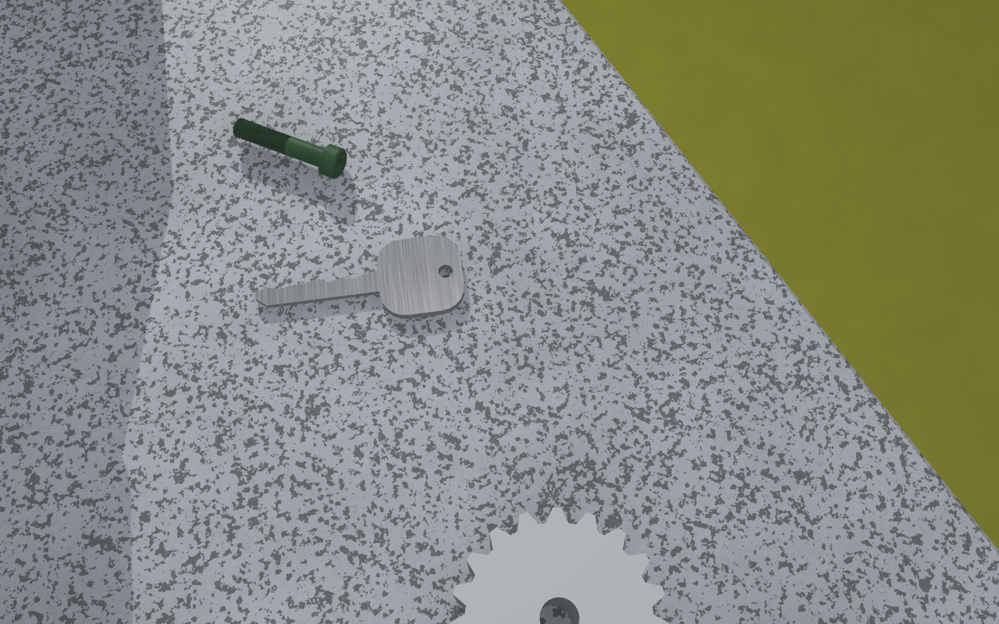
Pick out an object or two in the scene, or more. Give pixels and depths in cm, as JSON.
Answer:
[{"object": "key", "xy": [394, 281], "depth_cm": 23.6}]

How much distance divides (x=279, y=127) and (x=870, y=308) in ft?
2.74

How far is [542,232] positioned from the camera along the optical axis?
9.68 inches

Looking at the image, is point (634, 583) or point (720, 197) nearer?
point (634, 583)

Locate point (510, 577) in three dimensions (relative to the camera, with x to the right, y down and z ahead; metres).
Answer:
(0.002, 0.058, 0.188)

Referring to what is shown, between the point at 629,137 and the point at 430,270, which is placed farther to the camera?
the point at 629,137

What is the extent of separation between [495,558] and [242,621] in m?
0.07

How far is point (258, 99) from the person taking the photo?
26.3 centimetres

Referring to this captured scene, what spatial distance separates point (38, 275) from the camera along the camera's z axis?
0.785ft

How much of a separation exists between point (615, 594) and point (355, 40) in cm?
18.5

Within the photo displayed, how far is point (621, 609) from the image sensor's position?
0.608 feet

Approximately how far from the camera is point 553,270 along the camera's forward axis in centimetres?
24.1

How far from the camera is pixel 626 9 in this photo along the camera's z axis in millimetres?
1107

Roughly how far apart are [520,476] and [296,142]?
115 millimetres

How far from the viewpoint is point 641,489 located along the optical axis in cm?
21.7

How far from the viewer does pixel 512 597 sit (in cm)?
18.6

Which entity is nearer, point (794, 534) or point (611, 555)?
point (611, 555)

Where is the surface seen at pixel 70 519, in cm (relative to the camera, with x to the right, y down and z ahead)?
(-10.7, 5.2, 21.3)
